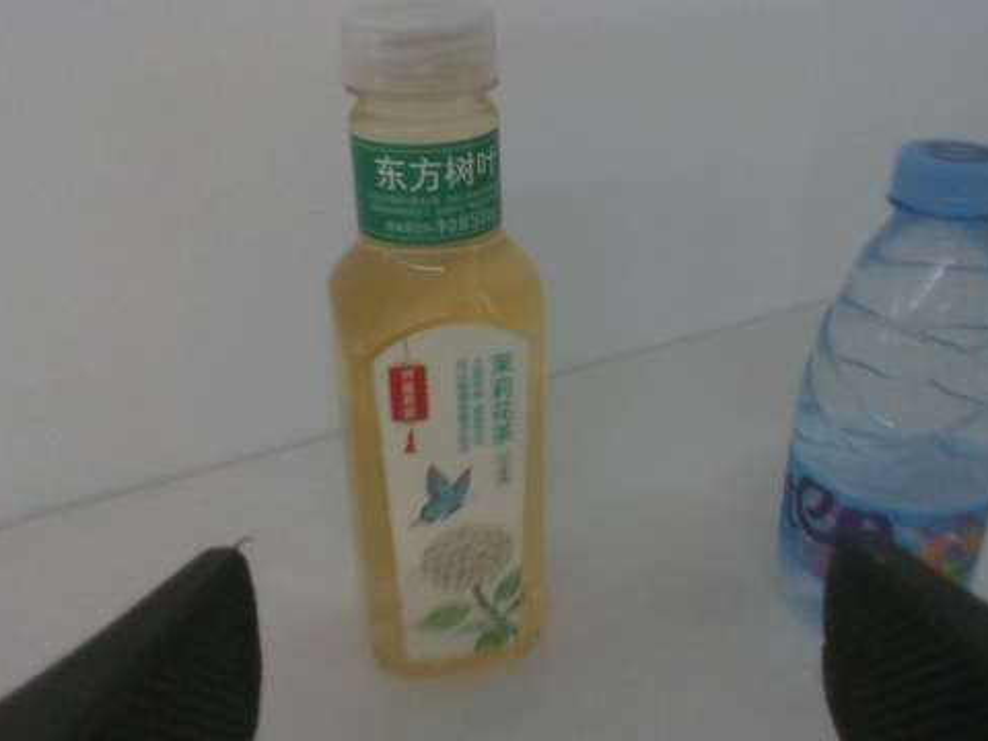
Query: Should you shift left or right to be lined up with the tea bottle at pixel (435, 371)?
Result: With the gripper as reference, the tea bottle at pixel (435, 371) sits to the left.
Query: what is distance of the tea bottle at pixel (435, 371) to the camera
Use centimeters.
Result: The distance between the lens and the tea bottle at pixel (435, 371) is 25 cm.
